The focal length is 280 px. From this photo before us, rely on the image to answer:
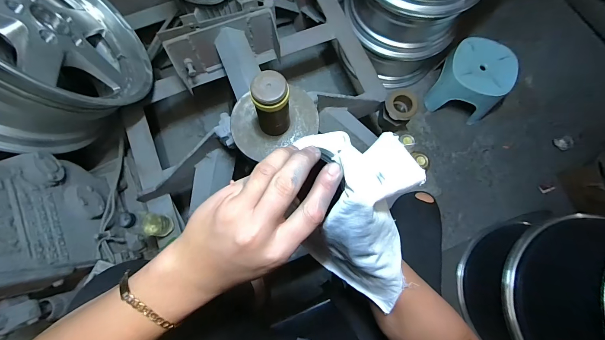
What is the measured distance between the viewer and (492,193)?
1035mm

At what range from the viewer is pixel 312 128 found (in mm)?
468

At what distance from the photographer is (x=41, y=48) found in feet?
1.91

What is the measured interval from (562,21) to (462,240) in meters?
1.05

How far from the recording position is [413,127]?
43.98 inches

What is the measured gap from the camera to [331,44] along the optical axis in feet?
3.88

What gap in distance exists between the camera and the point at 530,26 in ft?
4.12

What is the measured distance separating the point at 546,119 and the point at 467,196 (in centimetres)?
44.6

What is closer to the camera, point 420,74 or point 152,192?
point 152,192

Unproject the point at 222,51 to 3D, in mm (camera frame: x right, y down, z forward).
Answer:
(-213, -316, 745)

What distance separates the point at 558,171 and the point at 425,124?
48.4 cm

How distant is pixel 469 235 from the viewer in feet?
3.28

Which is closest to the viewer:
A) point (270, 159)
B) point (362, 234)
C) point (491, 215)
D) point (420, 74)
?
point (270, 159)

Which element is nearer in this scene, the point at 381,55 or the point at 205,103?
the point at 381,55

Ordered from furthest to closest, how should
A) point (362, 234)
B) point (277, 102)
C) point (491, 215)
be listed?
point (491, 215) > point (277, 102) > point (362, 234)

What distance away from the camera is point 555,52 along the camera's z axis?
1.21m

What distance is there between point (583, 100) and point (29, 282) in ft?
6.12

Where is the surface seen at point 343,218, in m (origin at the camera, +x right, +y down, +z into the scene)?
(0.035, 0.042, 0.239)

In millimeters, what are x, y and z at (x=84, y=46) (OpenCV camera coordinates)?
(-527, -299, 672)

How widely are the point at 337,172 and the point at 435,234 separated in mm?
456

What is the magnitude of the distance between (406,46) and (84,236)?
1.09 metres

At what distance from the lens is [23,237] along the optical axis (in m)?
0.53

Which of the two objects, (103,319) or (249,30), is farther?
(249,30)
